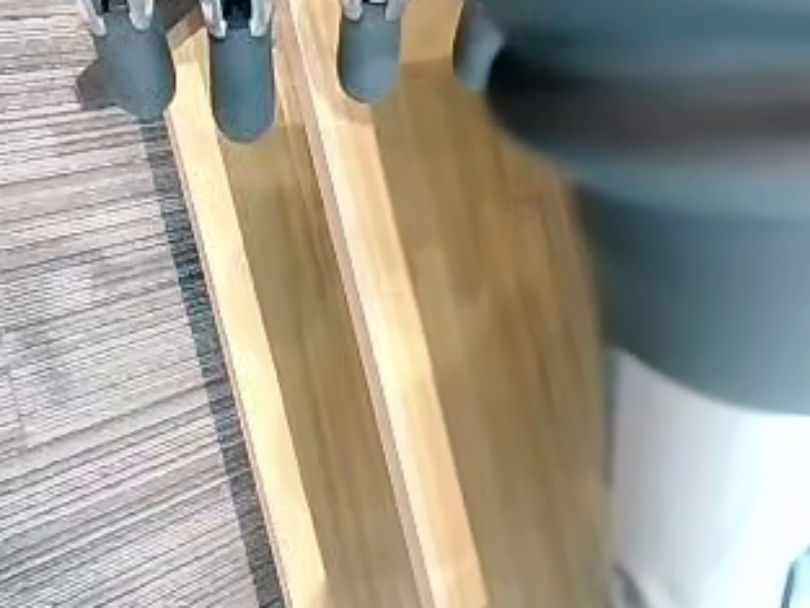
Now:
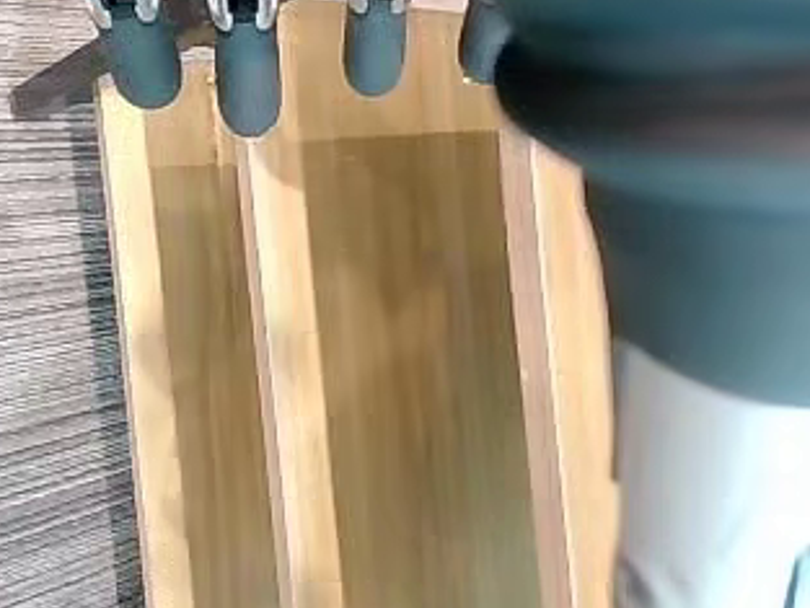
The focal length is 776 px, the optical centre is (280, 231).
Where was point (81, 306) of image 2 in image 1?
[173, 285]
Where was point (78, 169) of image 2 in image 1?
[150, 150]
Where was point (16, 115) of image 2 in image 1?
[83, 104]
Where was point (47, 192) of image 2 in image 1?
[124, 177]
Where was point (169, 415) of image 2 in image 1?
[274, 385]
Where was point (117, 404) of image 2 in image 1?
[221, 378]
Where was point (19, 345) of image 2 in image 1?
[118, 330]
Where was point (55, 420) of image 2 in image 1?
[164, 399]
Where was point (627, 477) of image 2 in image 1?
on the gripper
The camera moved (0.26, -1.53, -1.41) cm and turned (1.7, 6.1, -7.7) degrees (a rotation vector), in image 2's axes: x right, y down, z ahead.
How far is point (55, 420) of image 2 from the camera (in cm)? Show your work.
Match in image 1: (164, 399)
Lens distortion: small
Without the rotation = (164, 399) rotated by (-1.7, -6.1, 7.7) degrees = (53, 404)
Disparity in y = 404 − 420 = -16 px
Pixels from centre = 404 − 231 = 173 px
Depth = (focal length × move down − pixels from centre × move ahead) ÷ disparity = (776 × (-1.53) − 173 × (-1.41)) ÷ (-16) = (-1187.28 − (-243.93)) ÷ (-16) = -943.35 ÷ (-16) = 59.0 cm
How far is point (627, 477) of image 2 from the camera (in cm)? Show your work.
Match in image 1: it moves with the camera, so can't triangulate
Estimated depth ≈ 7.0 cm
